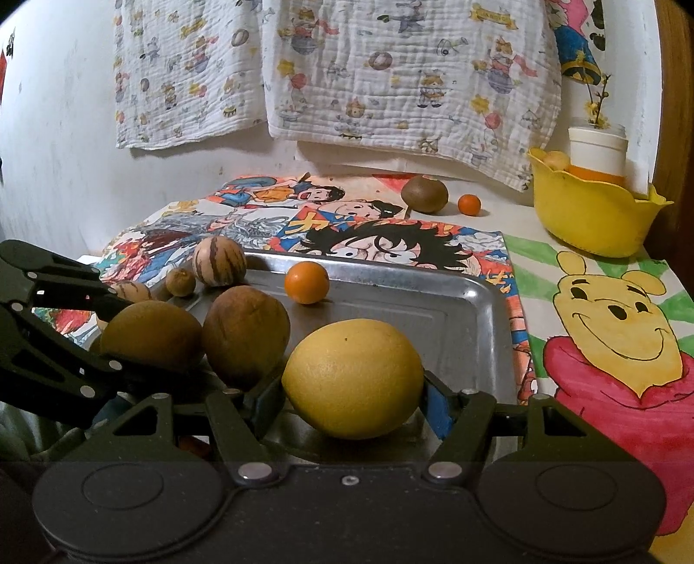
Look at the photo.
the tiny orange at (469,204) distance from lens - 42 centimetres
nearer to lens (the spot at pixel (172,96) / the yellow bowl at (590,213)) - the yellow bowl at (590,213)
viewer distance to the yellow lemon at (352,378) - 11 centimetres
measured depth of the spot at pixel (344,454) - 15 centimetres
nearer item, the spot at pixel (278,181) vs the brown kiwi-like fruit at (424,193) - the brown kiwi-like fruit at (424,193)
